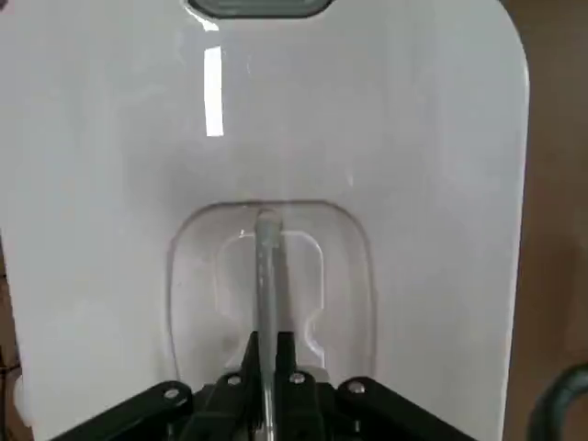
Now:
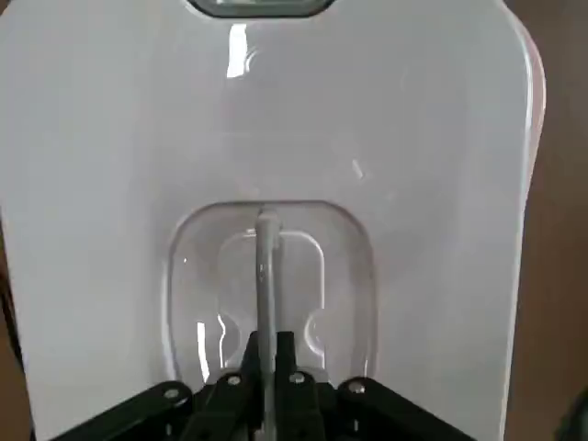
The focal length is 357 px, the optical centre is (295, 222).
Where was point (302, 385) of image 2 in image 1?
on the gripper
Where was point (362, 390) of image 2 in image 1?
on the gripper
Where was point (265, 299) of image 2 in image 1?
moved
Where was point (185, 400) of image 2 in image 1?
on the gripper
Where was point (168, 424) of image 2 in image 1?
on the gripper
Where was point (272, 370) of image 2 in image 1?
on the gripper
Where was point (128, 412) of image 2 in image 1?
on the gripper
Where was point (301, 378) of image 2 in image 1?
on the gripper
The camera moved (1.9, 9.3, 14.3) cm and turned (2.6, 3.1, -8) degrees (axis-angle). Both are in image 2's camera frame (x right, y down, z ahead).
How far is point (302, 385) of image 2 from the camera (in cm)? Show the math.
Same point in image 1: it moves with the camera, so can't triangulate
Depth by eye ≈ 10.4 cm
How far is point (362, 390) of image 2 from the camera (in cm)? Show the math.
Same point in image 1: it moves with the camera, so can't triangulate
Depth by eye ≈ 10.0 cm
